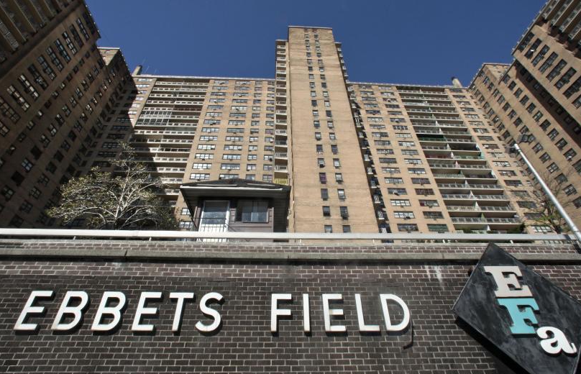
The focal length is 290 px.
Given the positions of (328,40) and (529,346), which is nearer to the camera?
(529,346)

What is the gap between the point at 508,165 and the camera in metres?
55.3

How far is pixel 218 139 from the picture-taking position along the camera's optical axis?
181 ft

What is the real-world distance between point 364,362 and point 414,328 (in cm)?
159

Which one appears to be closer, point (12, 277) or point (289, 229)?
point (12, 277)

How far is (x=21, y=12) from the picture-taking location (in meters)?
36.7

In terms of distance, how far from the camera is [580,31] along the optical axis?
43285 millimetres

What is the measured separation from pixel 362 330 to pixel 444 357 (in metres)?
1.99

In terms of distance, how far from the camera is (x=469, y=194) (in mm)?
51185

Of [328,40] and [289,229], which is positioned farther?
[328,40]

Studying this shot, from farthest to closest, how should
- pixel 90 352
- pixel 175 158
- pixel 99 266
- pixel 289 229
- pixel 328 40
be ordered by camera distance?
pixel 328 40 > pixel 175 158 > pixel 289 229 > pixel 99 266 > pixel 90 352

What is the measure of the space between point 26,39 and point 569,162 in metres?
80.1

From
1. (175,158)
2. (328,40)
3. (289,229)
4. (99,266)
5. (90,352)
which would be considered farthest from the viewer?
(328,40)

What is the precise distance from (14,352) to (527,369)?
11.6 meters

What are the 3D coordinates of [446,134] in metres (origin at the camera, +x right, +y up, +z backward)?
(32.55, 11.19, -61.14)

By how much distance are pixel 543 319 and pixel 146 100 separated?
72340 millimetres

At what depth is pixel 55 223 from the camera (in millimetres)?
40694

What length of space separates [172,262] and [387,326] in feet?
19.6

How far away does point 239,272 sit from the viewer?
820 centimetres

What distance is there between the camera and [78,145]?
4892cm

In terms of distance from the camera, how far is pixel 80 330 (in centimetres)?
700

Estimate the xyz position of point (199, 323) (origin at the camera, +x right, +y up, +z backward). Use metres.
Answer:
(-2.23, -3.30, -7.25)

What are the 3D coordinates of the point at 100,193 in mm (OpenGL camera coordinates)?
(-16688, -472, -25405)
